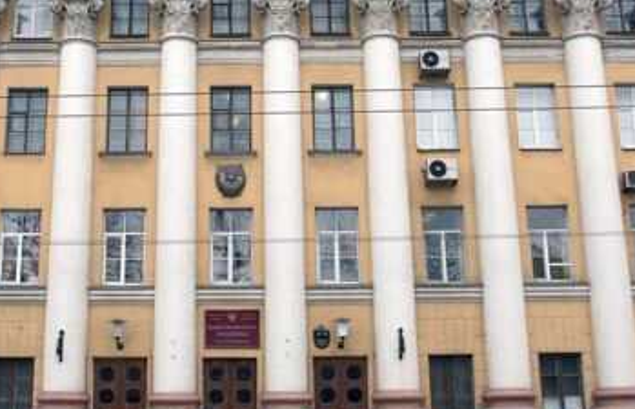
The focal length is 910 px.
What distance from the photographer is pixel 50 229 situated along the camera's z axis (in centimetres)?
2215

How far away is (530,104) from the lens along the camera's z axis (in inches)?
955

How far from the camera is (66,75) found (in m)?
22.8

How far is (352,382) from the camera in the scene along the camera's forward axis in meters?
22.4

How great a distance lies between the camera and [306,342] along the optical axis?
72.6 feet

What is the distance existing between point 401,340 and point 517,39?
8655 mm

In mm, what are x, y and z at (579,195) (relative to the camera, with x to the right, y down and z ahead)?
(6569, -254, 23633)

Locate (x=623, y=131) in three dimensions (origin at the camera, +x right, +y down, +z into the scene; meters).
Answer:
(7.87, -1.91, 24.28)

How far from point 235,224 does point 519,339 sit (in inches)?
290

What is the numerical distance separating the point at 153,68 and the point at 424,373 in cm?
1033

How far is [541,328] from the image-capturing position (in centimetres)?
2291

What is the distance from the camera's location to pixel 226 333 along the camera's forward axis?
873 inches

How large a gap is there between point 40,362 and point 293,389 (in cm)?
613

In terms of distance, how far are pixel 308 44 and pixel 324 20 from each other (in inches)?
35.8

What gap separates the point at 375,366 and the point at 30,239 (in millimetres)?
9112

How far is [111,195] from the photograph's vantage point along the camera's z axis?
22.7m

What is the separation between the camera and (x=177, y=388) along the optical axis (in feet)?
70.5

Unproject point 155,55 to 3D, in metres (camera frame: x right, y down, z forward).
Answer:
(-4.28, -3.94, 23.54)
